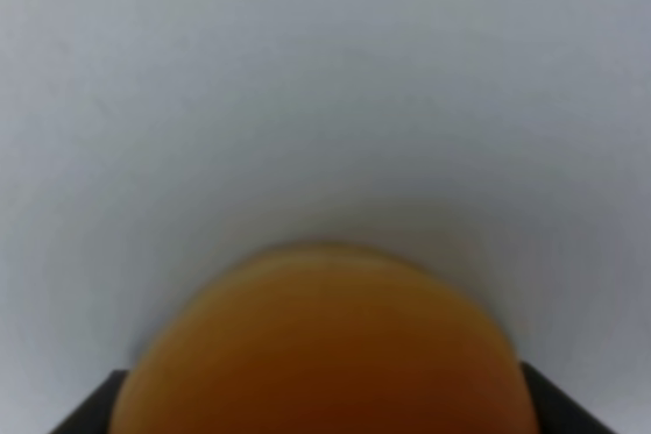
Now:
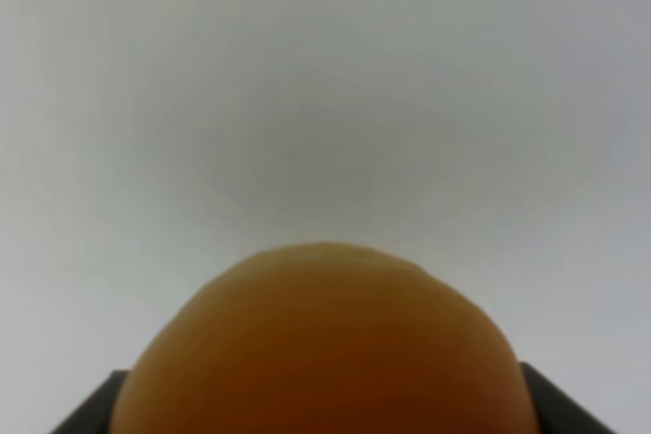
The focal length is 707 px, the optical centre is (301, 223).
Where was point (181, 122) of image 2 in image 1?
[150, 15]
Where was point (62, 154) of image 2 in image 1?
out of view
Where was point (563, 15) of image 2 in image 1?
out of view
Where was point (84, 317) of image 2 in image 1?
[36, 316]
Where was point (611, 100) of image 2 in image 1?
out of view
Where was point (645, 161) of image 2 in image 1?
out of view
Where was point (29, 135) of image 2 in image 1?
out of view
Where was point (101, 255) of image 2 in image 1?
[52, 225]
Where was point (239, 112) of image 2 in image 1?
out of view
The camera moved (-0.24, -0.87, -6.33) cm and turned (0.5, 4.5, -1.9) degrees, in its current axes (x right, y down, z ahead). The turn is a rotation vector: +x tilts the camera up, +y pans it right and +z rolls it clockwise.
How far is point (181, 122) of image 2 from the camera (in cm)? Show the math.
In image 1: (150, 15)
Lens distortion: small
With the camera's turn undone = (150, 15) rotated by (-0.5, -4.5, 1.9) degrees = (98, 12)
Disparity in y = 12 - 122 = -110 px
Pixels from centre = 12 - 223 = -211 px
Depth = (focal length × move down - pixels from centre × move ahead) / disparity = (707 × (-0.87) - (-211) × (-6.33)) / (-110) = (-615.09 - 1335.63) / (-110) = -1950.72 / (-110) = 17.7 cm
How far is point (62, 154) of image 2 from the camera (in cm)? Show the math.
In image 1: out of view, so can't triangulate
Estimated depth ≈ 17.9 cm
